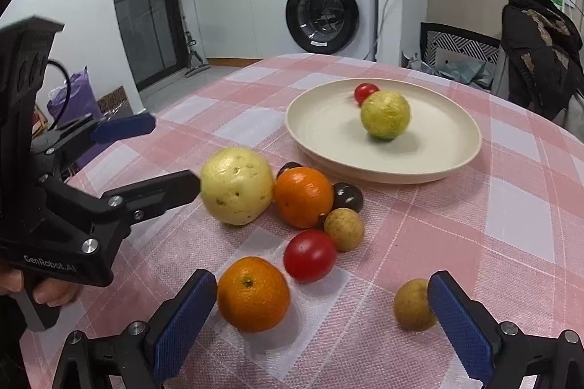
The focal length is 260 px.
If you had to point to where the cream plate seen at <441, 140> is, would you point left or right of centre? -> right
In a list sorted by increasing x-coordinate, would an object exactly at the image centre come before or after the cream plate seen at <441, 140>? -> before
